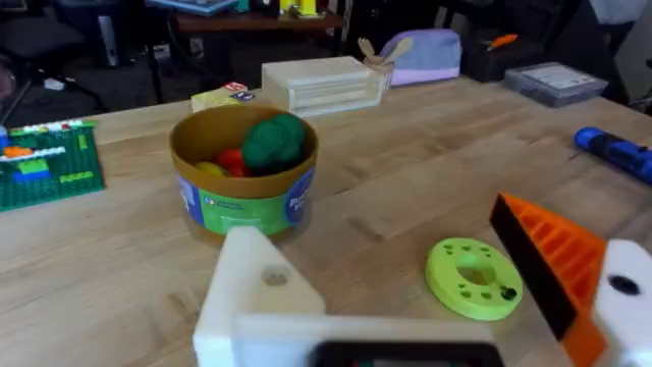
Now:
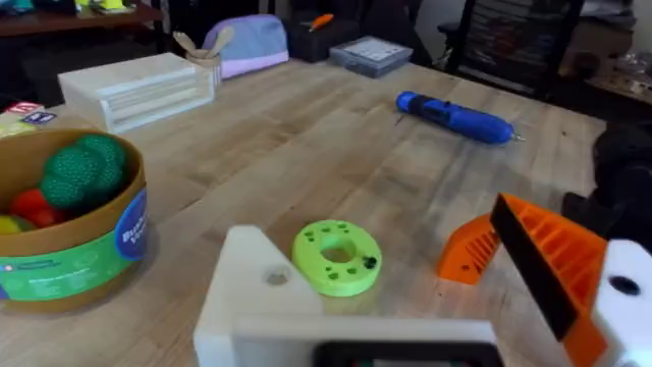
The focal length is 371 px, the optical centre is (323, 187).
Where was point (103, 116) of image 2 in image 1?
[288, 103]
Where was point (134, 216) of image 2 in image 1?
[302, 188]
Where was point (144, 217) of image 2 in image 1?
[307, 191]
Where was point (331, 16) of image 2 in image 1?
[515, 37]
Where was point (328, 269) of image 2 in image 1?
[461, 286]
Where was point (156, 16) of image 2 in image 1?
[338, 24]
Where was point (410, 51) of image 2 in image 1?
[603, 84]
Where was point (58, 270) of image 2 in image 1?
[241, 214]
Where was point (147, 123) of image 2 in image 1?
[319, 115]
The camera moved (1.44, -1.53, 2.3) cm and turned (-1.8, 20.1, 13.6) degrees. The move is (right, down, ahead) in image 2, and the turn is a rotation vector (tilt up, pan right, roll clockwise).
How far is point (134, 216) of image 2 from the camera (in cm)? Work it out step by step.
Match in image 1: (302, 188)
Lens distortion: small
Corrected for the turn = (302, 188) rotated by (1.8, -20.1, -13.6) degrees = (164, 198)
Disparity in x = 164 - 134 = 30 px
Pixels from centre = 164 - 323 = -159 px
Depth = (focal length * move right - pixels from centre * move ahead) / disparity = (371 * 1.44 - (-159) * 2.3) / 30 = (534.24 - (-365.7)) / 30 = 899.94 / 30 = 30.0 cm
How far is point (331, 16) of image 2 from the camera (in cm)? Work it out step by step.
Match in image 1: (515, 37)
Lens distortion: small
Corrected for the turn = (515, 37) rotated by (1.8, -20.1, -13.6) degrees = (336, 14)
Disparity in x = 336 - 331 = 5 px, too small to triangulate
Depth by eye ~ 94.0 cm
